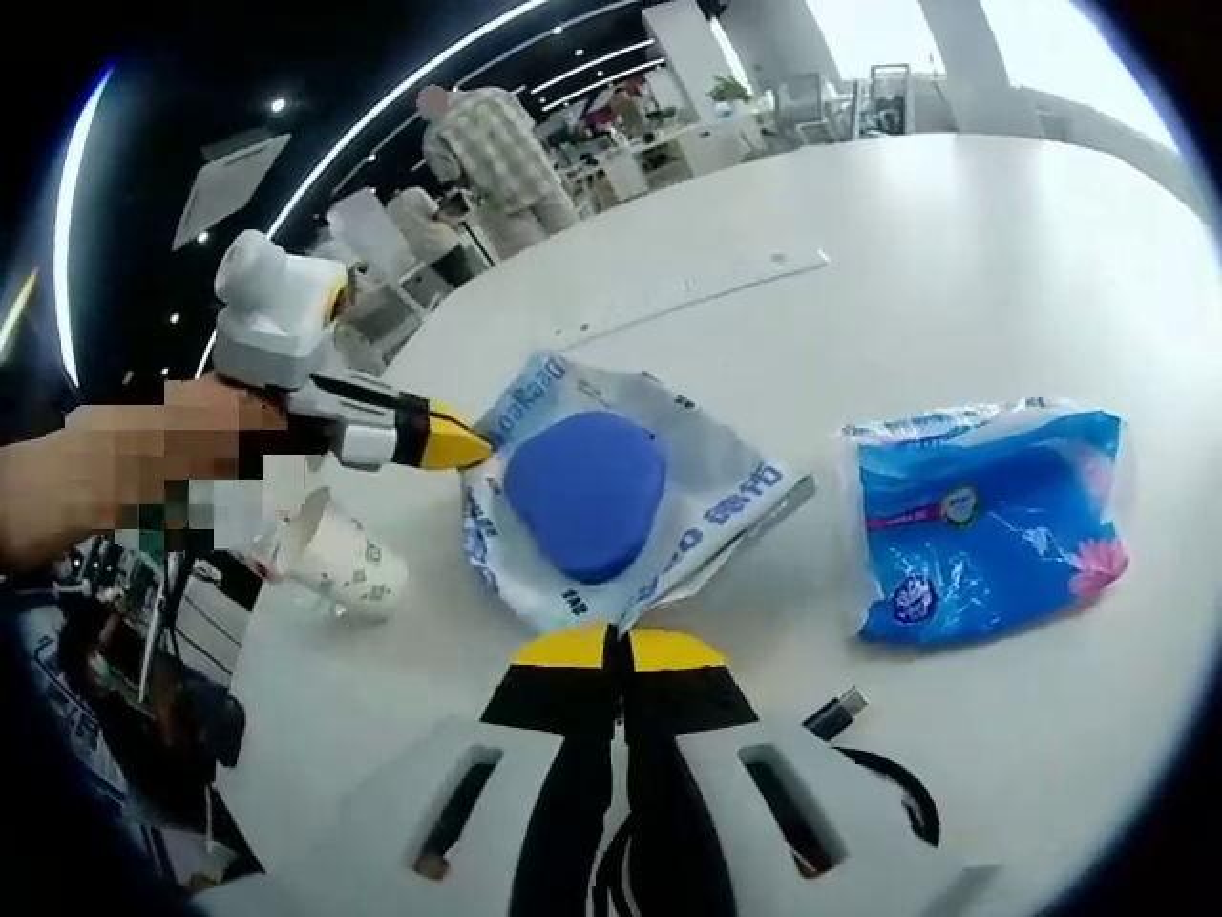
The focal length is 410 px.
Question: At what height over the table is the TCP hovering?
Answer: 3.4 cm

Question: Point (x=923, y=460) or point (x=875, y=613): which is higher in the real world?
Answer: Point (x=923, y=460)

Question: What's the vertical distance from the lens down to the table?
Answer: 15.6 cm

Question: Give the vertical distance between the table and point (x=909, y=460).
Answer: 4.8 cm

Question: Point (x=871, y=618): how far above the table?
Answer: 1.6 cm

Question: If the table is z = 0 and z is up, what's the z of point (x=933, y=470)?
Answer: 4.3 cm

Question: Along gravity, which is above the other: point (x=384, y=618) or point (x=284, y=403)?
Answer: Point (x=284, y=403)

